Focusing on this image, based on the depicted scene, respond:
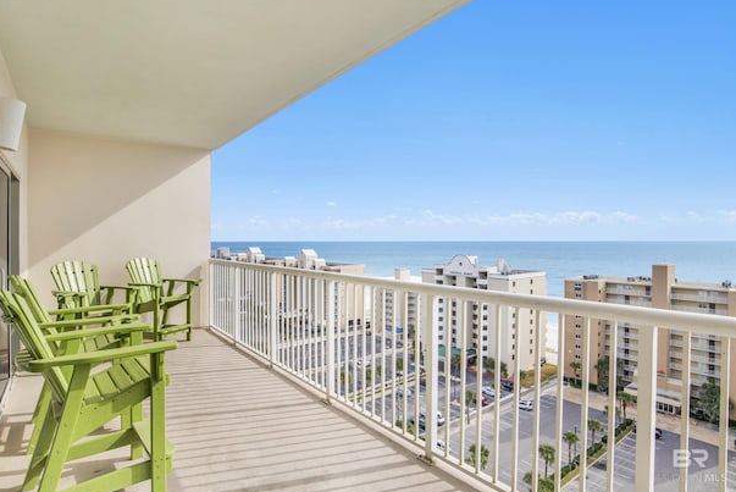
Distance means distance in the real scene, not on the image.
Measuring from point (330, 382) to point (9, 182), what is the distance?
324 centimetres

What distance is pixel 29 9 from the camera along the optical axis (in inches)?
96.3

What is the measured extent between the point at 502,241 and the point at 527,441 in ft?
94.3

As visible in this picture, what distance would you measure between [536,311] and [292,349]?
2426mm

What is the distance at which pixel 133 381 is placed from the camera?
2.02 metres

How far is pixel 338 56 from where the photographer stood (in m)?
3.07

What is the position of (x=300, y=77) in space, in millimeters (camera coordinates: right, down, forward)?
(-543, -1360, 3450)

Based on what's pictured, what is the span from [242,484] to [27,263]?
438cm

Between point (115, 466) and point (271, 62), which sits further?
point (271, 62)

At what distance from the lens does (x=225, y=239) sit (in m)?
31.8

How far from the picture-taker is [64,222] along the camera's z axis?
16.8ft

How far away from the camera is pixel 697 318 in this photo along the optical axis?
1.35 metres

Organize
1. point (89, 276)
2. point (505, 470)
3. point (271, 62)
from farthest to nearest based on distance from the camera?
point (89, 276), point (271, 62), point (505, 470)

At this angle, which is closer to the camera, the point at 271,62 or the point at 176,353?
the point at 271,62

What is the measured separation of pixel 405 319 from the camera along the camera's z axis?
2.55 m

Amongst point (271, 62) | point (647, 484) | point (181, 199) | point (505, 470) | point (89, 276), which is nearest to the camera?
point (647, 484)

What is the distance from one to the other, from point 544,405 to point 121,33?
10.8ft

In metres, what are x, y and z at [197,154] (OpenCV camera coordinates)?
(-2.37, -1.27, 5.91)

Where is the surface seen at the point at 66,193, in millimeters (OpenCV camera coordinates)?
(-3627, -631, 5122)

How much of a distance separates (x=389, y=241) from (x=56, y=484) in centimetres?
3610

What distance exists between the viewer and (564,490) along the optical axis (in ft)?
7.01

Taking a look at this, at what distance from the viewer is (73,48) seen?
293 cm

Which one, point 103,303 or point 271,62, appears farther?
point 103,303
